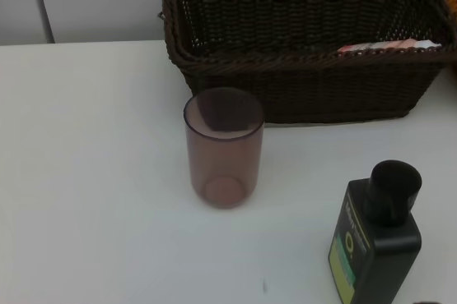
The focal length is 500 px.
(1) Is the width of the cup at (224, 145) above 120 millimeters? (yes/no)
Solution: No.
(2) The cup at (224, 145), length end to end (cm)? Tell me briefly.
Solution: The maximum extent of the cup at (224, 145) is roughly 11.1 centimeters.
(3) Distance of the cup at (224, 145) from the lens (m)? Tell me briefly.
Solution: The depth of the cup at (224, 145) is 0.403 meters.
